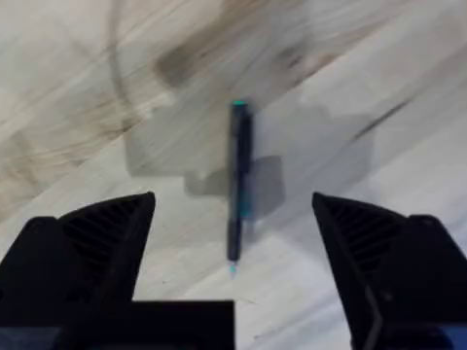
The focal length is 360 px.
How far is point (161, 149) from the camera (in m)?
0.270
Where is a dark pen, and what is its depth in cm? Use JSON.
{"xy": [240, 147], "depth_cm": 26.5}
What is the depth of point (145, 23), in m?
0.243
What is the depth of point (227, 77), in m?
0.255
